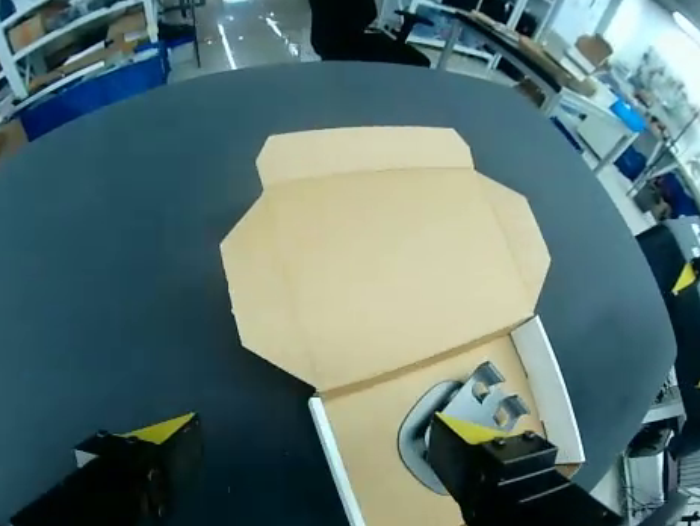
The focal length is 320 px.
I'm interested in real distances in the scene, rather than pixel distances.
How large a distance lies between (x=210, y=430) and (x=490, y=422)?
0.702ft

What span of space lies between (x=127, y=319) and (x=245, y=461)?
150mm

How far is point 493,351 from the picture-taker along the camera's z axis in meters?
0.26

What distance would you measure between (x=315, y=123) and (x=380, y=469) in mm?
376

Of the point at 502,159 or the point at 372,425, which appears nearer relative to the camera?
the point at 372,425

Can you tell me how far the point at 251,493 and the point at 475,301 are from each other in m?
0.22

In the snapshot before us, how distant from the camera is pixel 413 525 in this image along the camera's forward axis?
0.17 m

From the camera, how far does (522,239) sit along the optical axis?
0.871 ft

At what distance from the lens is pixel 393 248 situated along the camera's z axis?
22.9cm

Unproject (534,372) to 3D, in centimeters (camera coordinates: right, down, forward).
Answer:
(17.6, 9.4, 24.9)

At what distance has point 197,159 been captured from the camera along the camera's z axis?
0.31 meters

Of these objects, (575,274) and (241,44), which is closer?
(575,274)

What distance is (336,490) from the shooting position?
7.08 inches

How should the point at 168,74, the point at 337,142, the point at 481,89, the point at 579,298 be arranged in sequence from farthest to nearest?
the point at 168,74, the point at 481,89, the point at 579,298, the point at 337,142

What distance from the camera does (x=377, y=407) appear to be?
21.6 cm

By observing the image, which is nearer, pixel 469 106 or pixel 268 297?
pixel 268 297

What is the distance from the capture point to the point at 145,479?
52 mm

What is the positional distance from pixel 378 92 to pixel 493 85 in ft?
1.14

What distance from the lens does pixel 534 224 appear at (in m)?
0.27

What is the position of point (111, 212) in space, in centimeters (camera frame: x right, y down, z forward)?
(-24.4, -6.3, 26.1)

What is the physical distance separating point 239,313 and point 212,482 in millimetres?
124

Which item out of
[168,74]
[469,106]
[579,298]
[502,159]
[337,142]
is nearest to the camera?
[337,142]

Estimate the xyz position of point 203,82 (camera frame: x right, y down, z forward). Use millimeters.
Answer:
(-217, -297, 407)
